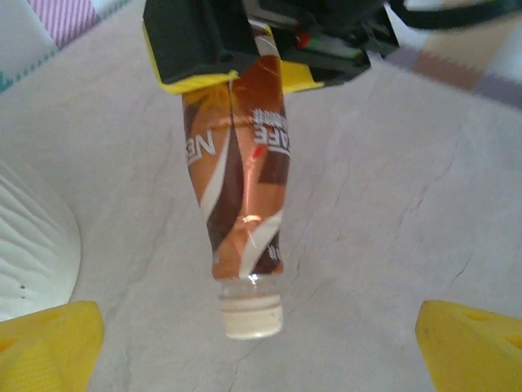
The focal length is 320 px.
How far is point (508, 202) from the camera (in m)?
0.324
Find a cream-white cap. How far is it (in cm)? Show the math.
Pixel: (254, 318)
Opposite edges: (224, 319), (282, 315)
Size in pixels = sqrt((282 - 224)**2 + (319 - 315)**2) = 58 px
Real size ~ 3.0 cm
Distance = focal length * real size / size in pixels = 320 * 3.0 / 58 = 16.6 cm
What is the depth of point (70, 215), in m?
0.321
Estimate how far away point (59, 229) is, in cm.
28.6
